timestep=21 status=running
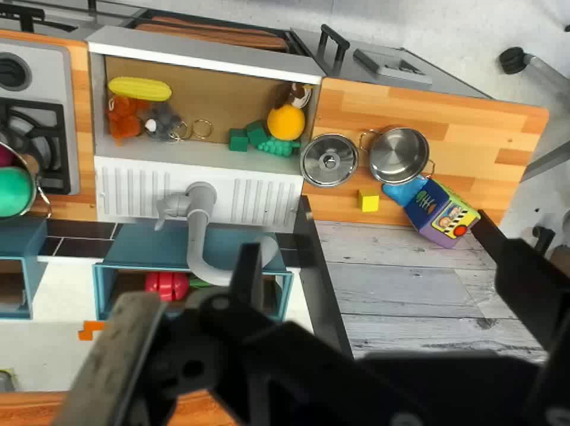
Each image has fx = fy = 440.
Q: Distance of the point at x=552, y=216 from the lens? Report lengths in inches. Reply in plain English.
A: 64.5 inches, roughly.
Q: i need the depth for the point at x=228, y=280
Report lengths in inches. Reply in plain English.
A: About 21.0 inches.
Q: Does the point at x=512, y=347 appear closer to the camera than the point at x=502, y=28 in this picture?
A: Yes
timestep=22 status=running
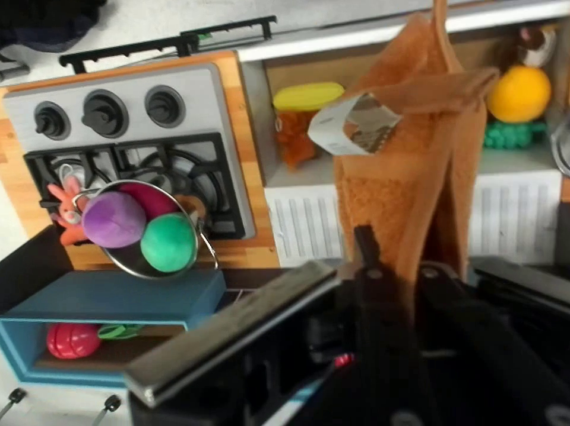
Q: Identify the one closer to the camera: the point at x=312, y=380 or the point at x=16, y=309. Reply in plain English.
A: It's the point at x=312, y=380.
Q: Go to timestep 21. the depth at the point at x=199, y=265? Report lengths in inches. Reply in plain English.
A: 21.3 inches from the camera.
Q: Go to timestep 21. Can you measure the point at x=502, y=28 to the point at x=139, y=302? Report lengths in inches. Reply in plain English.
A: My estimate is 58.8 inches.
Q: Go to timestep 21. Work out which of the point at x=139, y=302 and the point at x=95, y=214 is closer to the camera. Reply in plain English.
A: The point at x=139, y=302 sits closer.
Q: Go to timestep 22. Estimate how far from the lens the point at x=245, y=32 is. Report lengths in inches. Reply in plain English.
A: Estimated at 21.8 inches.
